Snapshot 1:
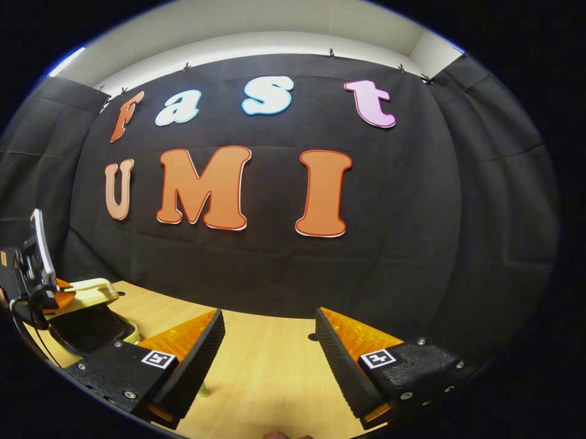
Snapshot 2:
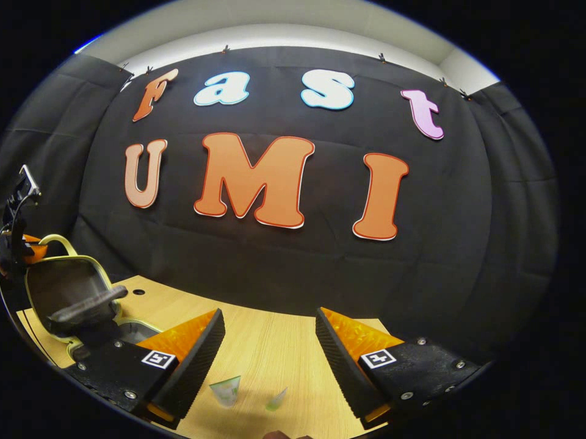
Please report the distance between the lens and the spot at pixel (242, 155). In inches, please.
21.8
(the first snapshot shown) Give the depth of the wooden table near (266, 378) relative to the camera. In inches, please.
13.0
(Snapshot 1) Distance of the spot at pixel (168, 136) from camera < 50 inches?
yes
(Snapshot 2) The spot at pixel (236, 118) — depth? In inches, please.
21.6
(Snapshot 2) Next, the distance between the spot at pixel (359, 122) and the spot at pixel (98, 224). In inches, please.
46.0
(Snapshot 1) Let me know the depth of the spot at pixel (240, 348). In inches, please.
17.7
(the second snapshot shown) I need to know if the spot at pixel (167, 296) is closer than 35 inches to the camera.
yes
